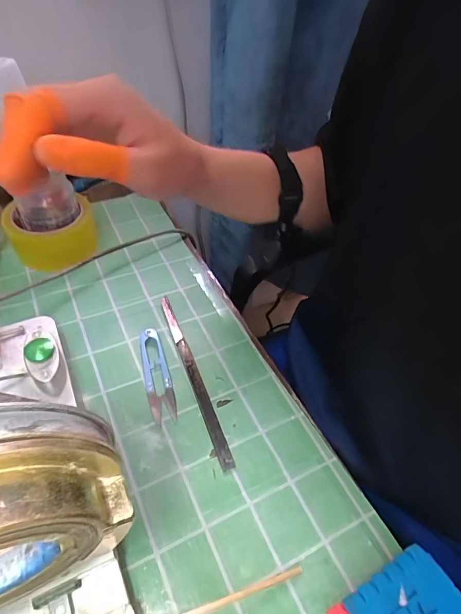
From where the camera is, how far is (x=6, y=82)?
1.176 ft

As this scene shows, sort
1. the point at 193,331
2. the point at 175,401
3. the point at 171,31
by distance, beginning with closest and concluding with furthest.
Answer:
the point at 175,401
the point at 193,331
the point at 171,31

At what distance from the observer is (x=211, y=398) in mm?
371

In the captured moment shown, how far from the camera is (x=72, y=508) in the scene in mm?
148

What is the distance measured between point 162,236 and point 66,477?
38.8 cm

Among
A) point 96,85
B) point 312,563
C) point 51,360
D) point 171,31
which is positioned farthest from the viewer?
point 171,31

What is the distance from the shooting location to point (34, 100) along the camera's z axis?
221 mm

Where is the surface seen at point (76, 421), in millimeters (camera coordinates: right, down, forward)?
(-65, 49, 167)

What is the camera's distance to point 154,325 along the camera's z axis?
42.2 cm

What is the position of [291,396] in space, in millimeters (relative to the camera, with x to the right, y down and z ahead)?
(59, 86, 379)

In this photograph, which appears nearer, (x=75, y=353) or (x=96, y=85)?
(x=96, y=85)

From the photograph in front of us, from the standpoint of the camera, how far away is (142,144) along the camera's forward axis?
0.835ft

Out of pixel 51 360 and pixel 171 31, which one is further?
pixel 171 31

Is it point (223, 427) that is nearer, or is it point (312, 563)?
point (312, 563)

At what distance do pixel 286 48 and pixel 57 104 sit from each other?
1.413ft

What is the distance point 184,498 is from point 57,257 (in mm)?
307

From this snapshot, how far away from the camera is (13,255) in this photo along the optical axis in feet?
1.623

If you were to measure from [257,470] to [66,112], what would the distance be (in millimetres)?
296

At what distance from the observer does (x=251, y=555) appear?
0.953 ft

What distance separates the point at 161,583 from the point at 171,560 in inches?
0.58

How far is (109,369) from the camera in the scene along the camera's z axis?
38.5 centimetres

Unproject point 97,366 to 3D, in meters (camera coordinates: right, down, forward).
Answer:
(-0.130, 0.059, 0.385)

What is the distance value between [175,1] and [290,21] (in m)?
0.151
